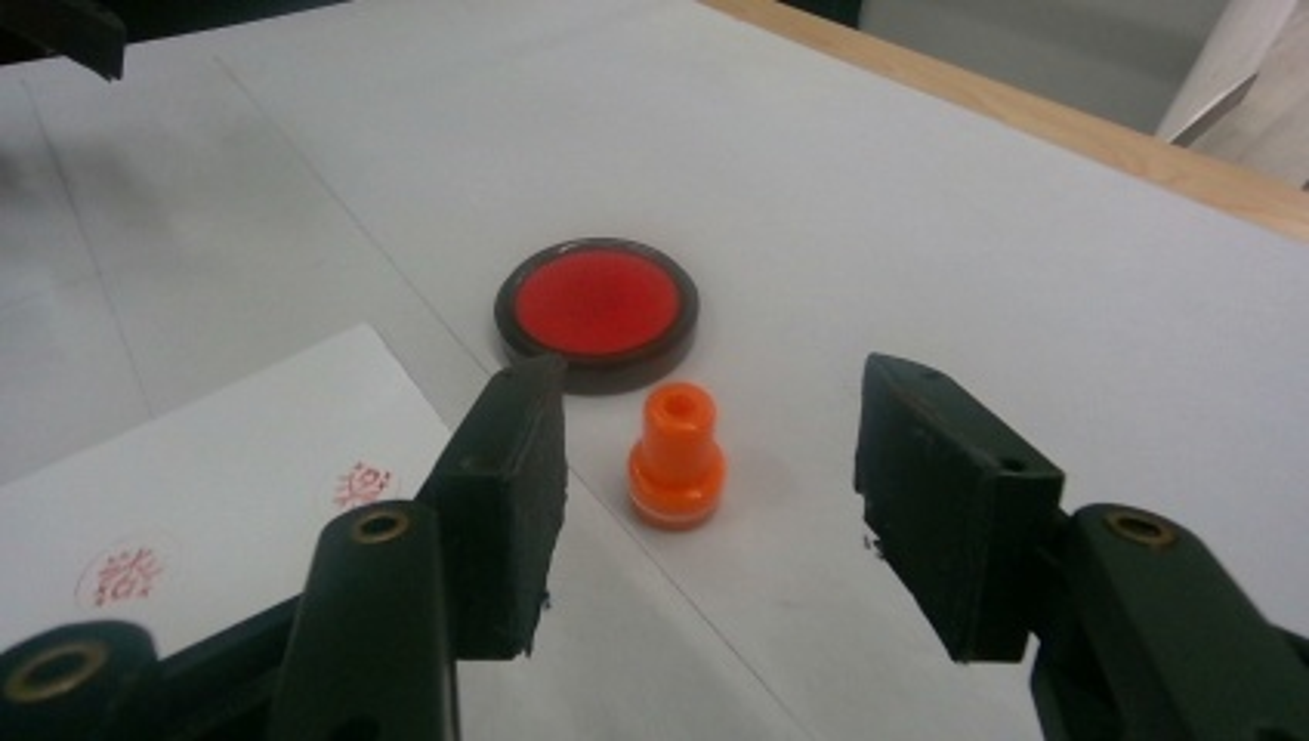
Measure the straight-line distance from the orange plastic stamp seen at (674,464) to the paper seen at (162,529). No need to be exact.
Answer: Roughly 14 centimeters
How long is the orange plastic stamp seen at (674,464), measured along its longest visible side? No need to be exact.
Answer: Roughly 4 centimeters
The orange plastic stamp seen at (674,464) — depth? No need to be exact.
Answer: Roughly 17 centimeters
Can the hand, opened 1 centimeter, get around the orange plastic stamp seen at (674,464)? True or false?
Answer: False
